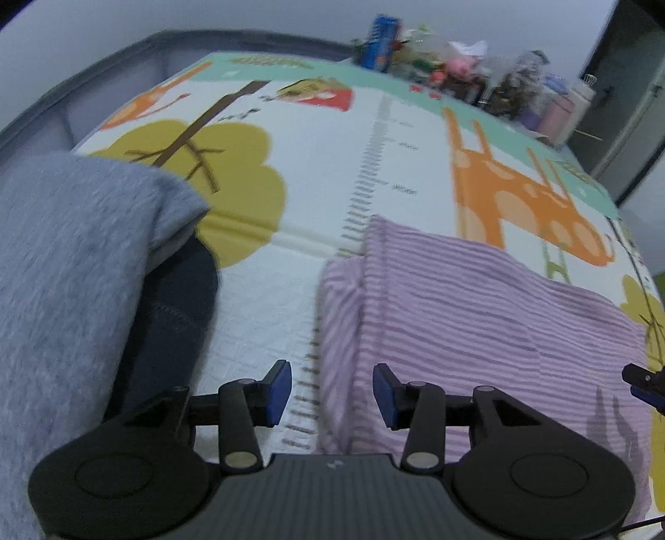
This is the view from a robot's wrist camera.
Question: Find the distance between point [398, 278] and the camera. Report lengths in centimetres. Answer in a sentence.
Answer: Seen from the camera, point [398, 278] lies at a depth of 26.1 centimetres.

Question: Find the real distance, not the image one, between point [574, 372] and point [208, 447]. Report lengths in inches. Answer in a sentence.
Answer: From point [574, 372] to point [208, 447] it is 13.2 inches.

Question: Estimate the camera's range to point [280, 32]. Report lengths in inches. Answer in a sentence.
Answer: From the lens, point [280, 32] is about 43.1 inches away.

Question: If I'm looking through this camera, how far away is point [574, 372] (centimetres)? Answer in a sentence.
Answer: In this image, the depth of point [574, 372] is roughly 24.1 centimetres.

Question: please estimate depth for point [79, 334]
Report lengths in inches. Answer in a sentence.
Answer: The depth of point [79, 334] is 3.6 inches.

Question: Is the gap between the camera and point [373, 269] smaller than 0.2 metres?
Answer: no

